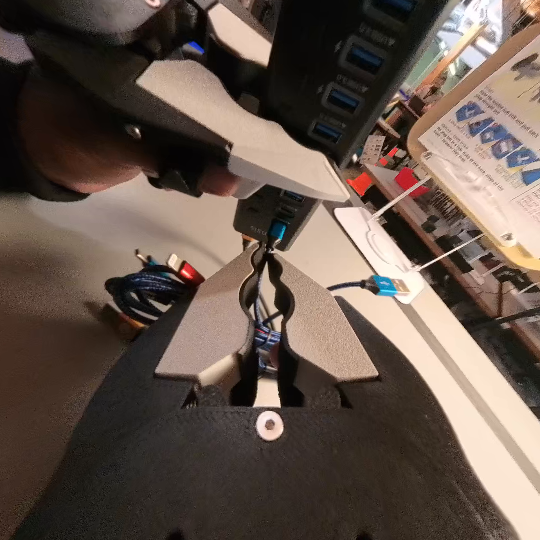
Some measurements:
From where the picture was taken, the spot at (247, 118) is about 9.7 centimeters away.
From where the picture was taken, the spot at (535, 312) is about 112.9 centimeters away.
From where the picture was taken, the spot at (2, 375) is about 12.3 centimeters away.
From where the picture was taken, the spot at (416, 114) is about 453.6 centimeters away.
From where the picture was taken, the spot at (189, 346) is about 7.3 centimeters away.
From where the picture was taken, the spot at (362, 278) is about 37.7 centimeters away.
